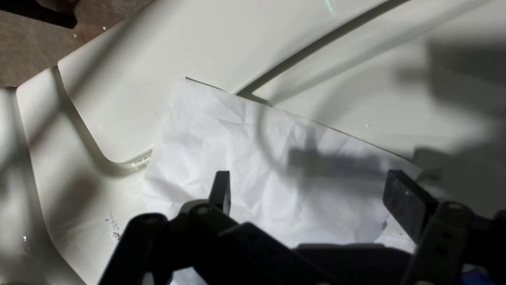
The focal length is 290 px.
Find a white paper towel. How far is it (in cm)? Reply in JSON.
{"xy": [308, 172], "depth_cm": 23.5}
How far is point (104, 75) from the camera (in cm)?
27.4
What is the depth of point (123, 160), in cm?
26.1
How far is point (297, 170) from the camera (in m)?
0.236
